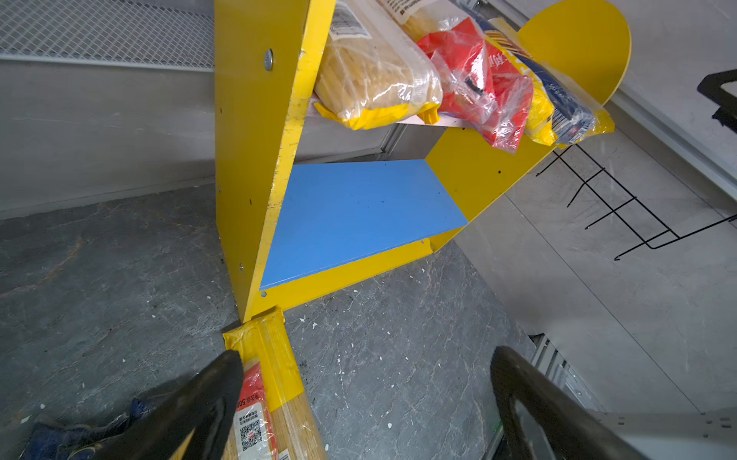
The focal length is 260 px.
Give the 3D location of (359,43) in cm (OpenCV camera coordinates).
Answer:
(-0.5, -9.0, 14.2)

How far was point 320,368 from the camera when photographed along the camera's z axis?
0.44 meters

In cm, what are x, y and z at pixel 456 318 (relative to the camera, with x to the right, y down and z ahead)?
(21.6, 23.0, 62.9)

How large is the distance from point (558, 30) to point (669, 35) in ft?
0.68

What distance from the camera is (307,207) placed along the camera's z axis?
437mm

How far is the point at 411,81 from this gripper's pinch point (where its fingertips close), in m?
0.13

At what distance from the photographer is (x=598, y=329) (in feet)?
2.08

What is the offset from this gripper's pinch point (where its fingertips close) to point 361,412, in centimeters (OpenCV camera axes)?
(-1.2, 25.4, 33.8)

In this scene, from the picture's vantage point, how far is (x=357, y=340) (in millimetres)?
495

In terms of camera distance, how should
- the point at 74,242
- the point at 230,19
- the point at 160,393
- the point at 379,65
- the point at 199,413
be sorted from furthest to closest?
the point at 74,242 → the point at 160,393 → the point at 230,19 → the point at 379,65 → the point at 199,413

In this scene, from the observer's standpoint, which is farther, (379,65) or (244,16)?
(244,16)

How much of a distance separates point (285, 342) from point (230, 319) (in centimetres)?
10.1

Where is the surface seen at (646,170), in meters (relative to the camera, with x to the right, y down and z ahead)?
(0.549, -0.087, 0.506)

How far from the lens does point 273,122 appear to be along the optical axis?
17.0cm

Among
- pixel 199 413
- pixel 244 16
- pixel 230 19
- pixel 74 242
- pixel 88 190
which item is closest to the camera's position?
pixel 199 413

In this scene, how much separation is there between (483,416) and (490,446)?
0.04 meters

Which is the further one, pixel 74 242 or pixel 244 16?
pixel 74 242

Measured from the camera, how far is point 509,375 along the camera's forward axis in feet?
0.27

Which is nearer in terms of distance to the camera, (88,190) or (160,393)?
(160,393)

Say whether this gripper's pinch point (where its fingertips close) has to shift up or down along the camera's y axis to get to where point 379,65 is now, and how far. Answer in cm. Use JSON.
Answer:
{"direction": "up", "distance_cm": 12.7}

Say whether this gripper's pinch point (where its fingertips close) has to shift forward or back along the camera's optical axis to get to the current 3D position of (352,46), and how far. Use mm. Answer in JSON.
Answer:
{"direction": "forward", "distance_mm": 45}

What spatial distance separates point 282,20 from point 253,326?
401 millimetres

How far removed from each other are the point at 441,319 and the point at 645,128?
538 mm

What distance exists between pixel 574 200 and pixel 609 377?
0.43 metres

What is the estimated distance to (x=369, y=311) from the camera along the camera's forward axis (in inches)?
21.25

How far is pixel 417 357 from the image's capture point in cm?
52.9

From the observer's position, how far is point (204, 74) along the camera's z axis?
0.42 metres
